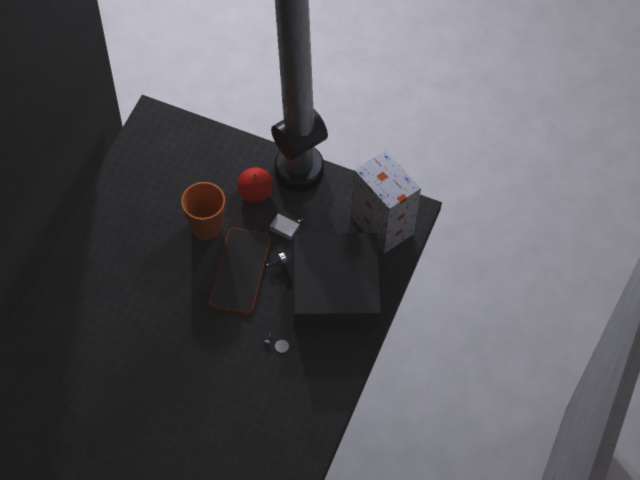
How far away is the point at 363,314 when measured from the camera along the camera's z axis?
2.163 metres

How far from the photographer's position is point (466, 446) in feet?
9.239

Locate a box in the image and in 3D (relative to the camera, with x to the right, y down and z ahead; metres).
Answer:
[385, 201], at (0.108, -0.064, 2.158)

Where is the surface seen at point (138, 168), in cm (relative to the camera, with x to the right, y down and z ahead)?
(-32.9, -12.9, 236.3)

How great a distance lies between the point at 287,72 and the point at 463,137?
1.197m

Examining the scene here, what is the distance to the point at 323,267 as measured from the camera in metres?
2.200

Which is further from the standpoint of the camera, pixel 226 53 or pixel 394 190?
pixel 226 53

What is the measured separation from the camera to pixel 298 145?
222.0cm

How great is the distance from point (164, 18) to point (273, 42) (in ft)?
0.958

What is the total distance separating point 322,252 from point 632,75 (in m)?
1.419

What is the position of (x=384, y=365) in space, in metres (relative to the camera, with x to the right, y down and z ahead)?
(0.144, 0.279, 2.905)

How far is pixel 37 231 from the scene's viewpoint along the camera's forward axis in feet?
7.780

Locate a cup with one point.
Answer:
(204, 209)

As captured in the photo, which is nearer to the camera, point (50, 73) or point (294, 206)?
point (50, 73)

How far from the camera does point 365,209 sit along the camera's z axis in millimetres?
2243

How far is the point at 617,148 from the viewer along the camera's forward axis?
3200mm

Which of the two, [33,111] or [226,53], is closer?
[33,111]

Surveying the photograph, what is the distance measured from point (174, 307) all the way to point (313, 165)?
1.177 ft

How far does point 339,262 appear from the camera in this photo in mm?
2206
